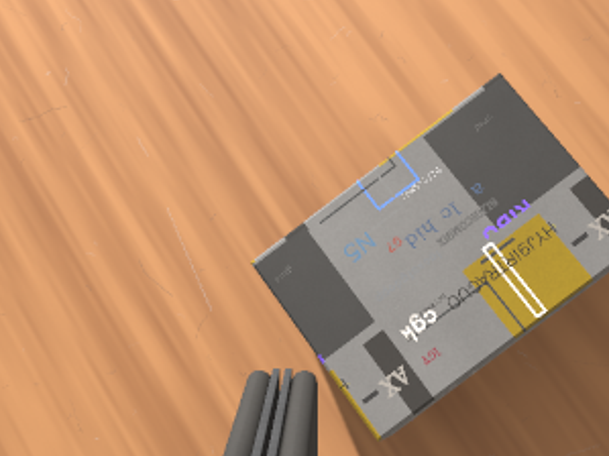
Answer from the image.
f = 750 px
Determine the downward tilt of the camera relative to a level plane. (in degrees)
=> 72
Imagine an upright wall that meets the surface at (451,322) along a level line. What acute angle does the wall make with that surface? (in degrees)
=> 90
